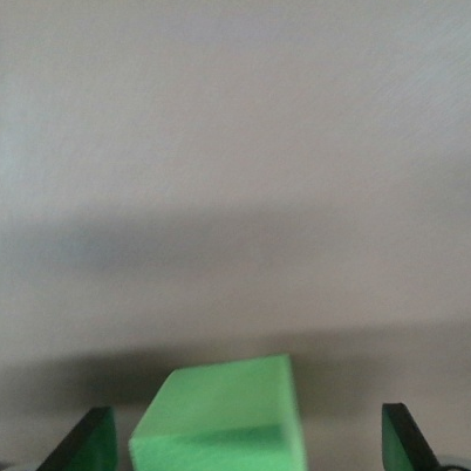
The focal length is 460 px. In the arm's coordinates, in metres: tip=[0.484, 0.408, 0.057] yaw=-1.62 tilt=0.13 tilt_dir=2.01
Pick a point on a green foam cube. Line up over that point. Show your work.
Green foam cube: at (223, 455)
Where the gripper would land: (253, 400)
Gap right in the picture ≈ -0.009 m
Gap up in the picture ≈ -0.015 m
Picture right, in the arm's axes = (cos(yaw), sin(yaw)) = (cos(-1.62), sin(-1.62)) = (-0.049, -0.999)
Picture up, in the arm's axes = (-sin(yaw), cos(yaw)) = (0.999, -0.049)
Move = gap right * picture right + gap up * picture up = -0.009 * (-0.049, -0.999) + (-0.015) * (0.999, -0.049) = (-0.015, 0.010) m
Goal = tip + move = (0.484, 0.408) + (-0.015, 0.010) = (0.469, 0.418) m
Length of the move = sqrt((-0.015)^2 + 0.010^2) = 0.018 m
Lined up before moving (within 0.02 m)? 0.018 < 0.02, so yes
